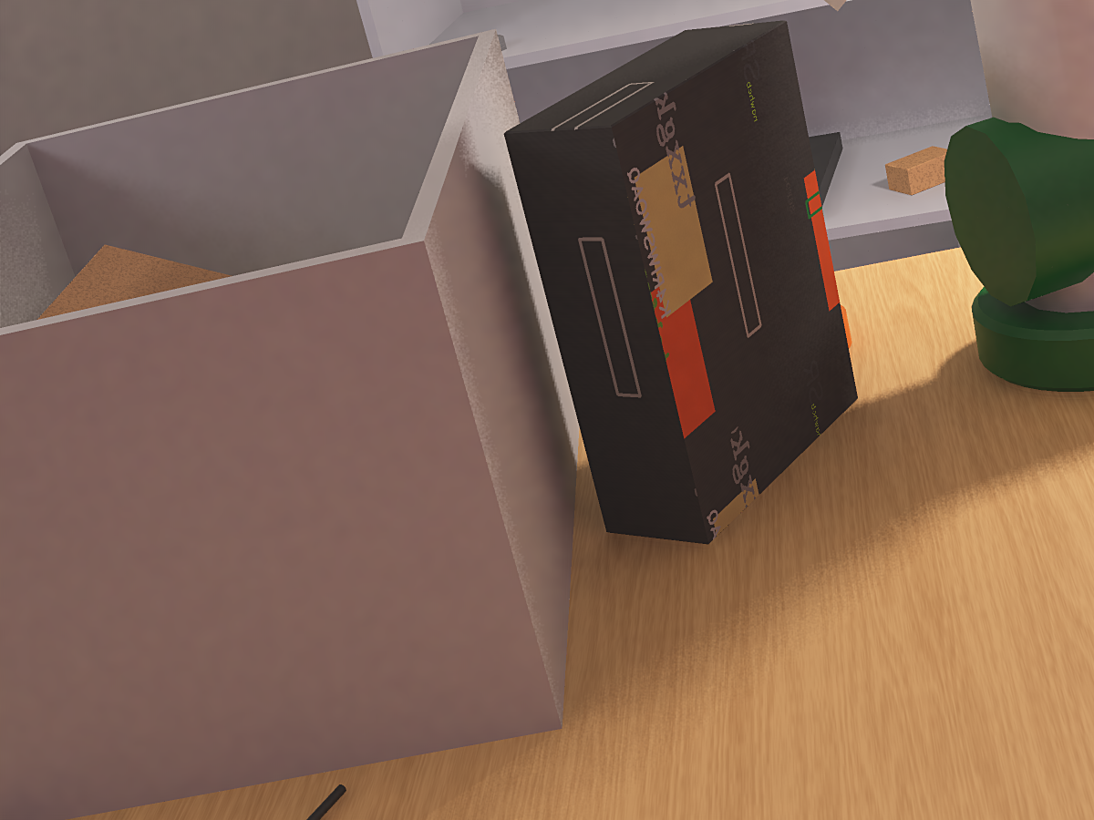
**Question:** How far from the camera would you say the box at x=687, y=276 is?
A: 154.4cm
B: 82.0cm
C: 43.6cm
**Answer:** B

**Question:** How far from the camera would you say the surface at x=935, y=686 is?
A: 104.7cm
B: 69.4cm
**Answer:** B

**Question:** How far from the camera would you say the surface at x=695, y=395 is?
A: 83.0cm
B: 154.4cm
**Answer:** A

**Question:** How far from the camera would you say the surface at x=360, y=686 is?
A: 115.5cm
B: 72.7cm
**Answer:** B

**Question:** How far from the camera would you say the surface at x=710, y=8 is?
A: 172.3cm
B: 1517.4cm
C: 734.8cm
D: 355.8cm
**Answer:** A

**Question:** How far from the camera would you say the surface at x=522, y=431 is?
A: 43.8cm
B: 24.1cm
C: 79.5cm
D: 13.3cm
**Answer:** C

**Question:** distance from camera to the surface at x=566, y=432?
A: 137.6cm
B: 66.0cm
C: 95.3cm
**Answer:** C

